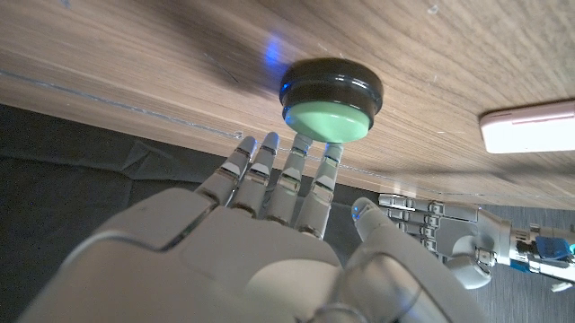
Please tell me the depth of point <282, 65> as seen from the camera. (in centimetres) -> 11.2
Tell me if point <153, 62> is farther away than point <251, 15>. Write 1 for yes and 0 for no. -> 1
Is the gap between the camera and point <364, 34> smaller than 12 centimetres? Write 1 for yes and 0 for no. -> 1
